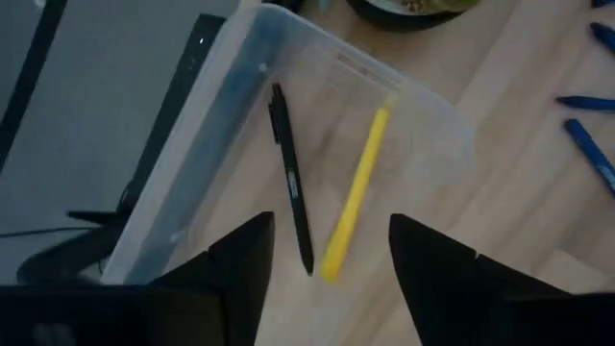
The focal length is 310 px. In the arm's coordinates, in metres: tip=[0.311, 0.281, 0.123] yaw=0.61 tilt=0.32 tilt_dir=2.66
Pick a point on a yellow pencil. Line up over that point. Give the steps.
Yellow pencil: pixel (356, 192)
Going straight down, the gripper lands at: (349, 192)
Gap right in the picture ≈ 0.005 m
Gap up in the picture ≈ 0.000 m
Picture right, in the arm's axes = (cos(yaw), sin(yaw)) = (cos(0.61), sin(0.61)) = (0.820, 0.573)
Picture up, in the arm's axes = (-sin(yaw), cos(yaw)) = (-0.573, 0.820)
Move = gap right × picture right + gap up × picture up = 0.005 × (0.820, 0.573) + 0.000 × (-0.573, 0.820) = (0.004, 0.003) m
New position = tip + move = (0.311, 0.281) + (0.004, 0.003) = (0.315, 0.284) m
Length of the move = √(0.004² + 0.003²) = 0.005 m
Lined up before the move (within 0.02 m)? 0.005 < 0.02, so yes
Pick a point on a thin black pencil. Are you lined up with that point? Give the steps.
Thin black pencil: pixel (291, 192)
Going straight down, the gripper lands at: (349, 192)
Gap right in the picture ≈ -0.043 m
Gap up in the picture ≈ 0.000 m
Picture right, in the arm's axes = (cos(yaw), sin(yaw)) = (cos(0.61), sin(0.61)) = (0.820, 0.573)
Picture up, in the arm's axes = (-sin(yaw), cos(yaw)) = (-0.573, 0.820)
Move = gap right × picture right + gap up × picture up = -0.043 × (0.820, 0.573) + 0.000 × (-0.573, 0.820) = (-0.035, -0.025) m
New position = tip + move = (0.311, 0.281) + (-0.035, -0.025) = (0.276, 0.256) m
Length of the move = √((-0.035)² + (-0.025)²) = 0.043 m
Lined up (within 0.02 m)? 0.043 ≥ 0.02, so no
